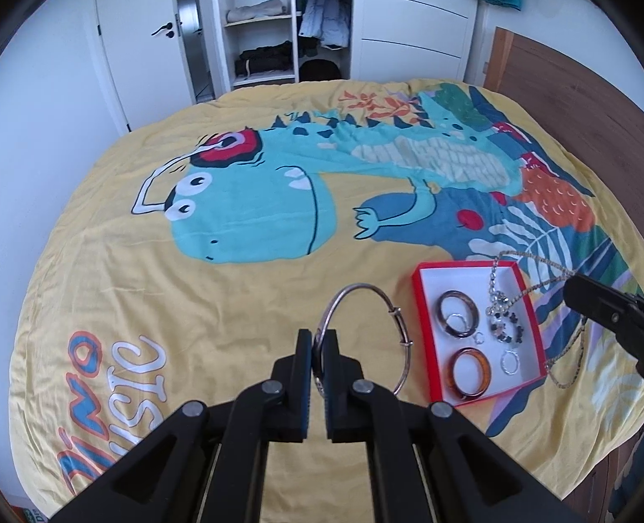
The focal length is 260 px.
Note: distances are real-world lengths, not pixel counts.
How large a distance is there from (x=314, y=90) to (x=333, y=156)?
0.510 meters

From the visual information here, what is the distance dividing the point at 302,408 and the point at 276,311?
0.286 metres

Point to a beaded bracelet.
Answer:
(504, 322)

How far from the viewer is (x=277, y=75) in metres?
1.138

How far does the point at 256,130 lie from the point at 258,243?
410 millimetres

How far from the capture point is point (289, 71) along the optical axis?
115.6 cm

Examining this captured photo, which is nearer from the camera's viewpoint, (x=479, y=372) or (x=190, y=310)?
(x=479, y=372)

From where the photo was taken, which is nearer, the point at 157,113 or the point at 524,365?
the point at 524,365

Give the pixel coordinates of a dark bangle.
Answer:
(457, 314)

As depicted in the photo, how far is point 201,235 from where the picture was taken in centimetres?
42.3

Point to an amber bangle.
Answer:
(471,370)

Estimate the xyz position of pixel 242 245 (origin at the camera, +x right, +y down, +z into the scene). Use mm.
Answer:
(-131, -27, 411)

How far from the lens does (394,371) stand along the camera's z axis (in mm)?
304

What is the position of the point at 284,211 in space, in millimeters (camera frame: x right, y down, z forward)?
(-68, -90, 455)

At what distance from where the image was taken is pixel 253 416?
2.48 inches

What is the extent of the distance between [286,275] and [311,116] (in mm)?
526

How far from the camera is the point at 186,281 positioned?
373 mm

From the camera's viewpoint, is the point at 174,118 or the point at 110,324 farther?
the point at 174,118

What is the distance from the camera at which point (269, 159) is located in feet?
1.808

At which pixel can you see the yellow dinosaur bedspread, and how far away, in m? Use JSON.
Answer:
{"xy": [196, 289], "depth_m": 0.366}

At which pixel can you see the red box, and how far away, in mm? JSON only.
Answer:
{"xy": [427, 336], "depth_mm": 307}

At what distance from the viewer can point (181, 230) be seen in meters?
0.431

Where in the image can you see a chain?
[571, 356]
